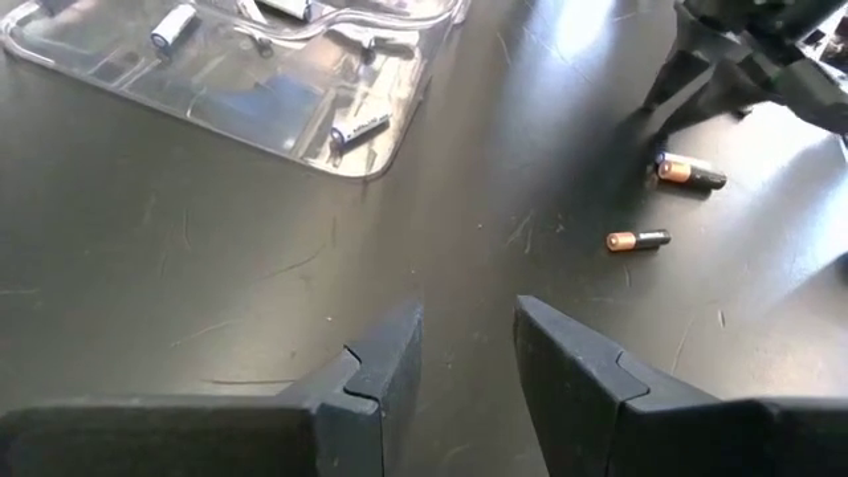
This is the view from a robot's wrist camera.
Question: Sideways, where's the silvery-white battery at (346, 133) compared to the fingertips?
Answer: 59 mm left

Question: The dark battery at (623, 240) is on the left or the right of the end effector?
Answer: Right

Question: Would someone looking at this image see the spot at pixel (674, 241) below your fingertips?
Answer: No

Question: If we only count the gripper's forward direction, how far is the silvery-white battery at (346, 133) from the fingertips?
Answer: Roughly 165 mm

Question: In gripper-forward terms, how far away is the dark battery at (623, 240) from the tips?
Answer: Roughly 145 mm

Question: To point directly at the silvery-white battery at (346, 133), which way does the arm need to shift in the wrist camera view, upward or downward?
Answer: Up

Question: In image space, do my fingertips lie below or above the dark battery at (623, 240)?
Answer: Below

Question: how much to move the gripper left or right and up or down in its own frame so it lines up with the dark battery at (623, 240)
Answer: 107 mm right and 31 mm down

